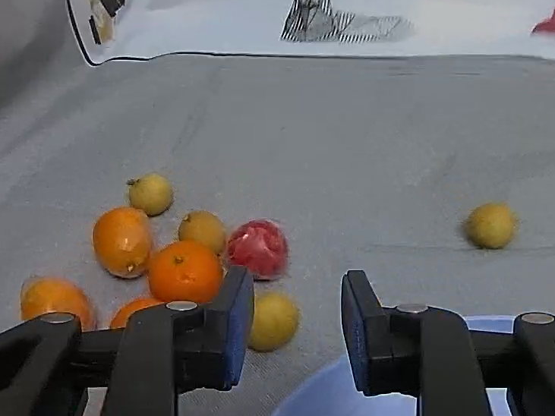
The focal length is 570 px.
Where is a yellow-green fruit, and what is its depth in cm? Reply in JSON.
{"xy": [275, 316], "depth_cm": 25.7}
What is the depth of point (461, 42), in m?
0.488
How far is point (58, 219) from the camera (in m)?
0.346
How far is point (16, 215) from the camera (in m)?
0.350
